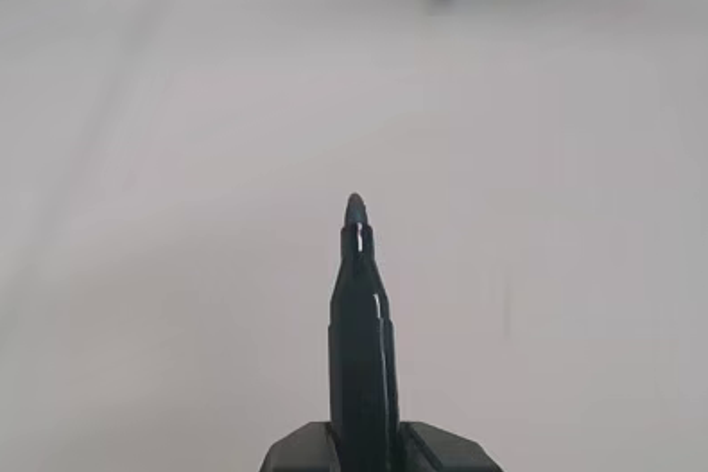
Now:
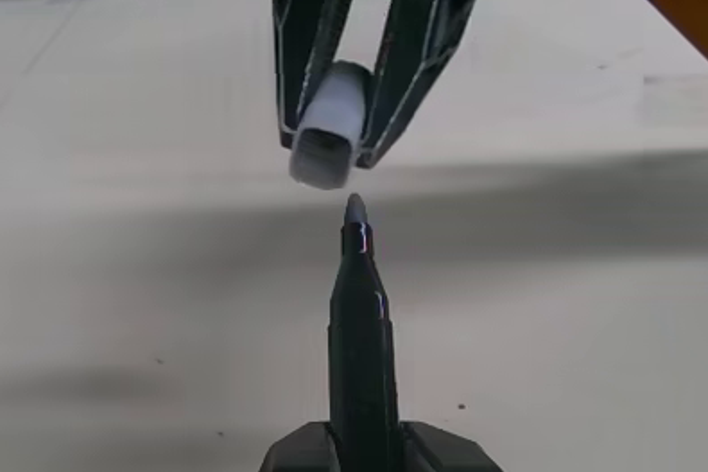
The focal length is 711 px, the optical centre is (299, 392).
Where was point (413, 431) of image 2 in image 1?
on the gripper
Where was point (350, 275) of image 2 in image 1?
on the gripper
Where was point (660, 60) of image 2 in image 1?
out of view
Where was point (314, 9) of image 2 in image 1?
out of view
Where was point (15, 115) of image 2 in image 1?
out of view
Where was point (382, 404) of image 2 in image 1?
on the gripper
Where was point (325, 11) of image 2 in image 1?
moved
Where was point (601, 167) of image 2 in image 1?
out of view
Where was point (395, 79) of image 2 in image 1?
out of view
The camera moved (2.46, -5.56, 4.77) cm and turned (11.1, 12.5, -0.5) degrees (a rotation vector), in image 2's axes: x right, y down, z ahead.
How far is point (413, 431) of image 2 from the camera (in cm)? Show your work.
Same point in image 1: it moves with the camera, so can't triangulate
Depth ≈ 8.9 cm
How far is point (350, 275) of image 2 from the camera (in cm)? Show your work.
Same point in image 1: it moves with the camera, so can't triangulate
Depth ≈ 10.1 cm
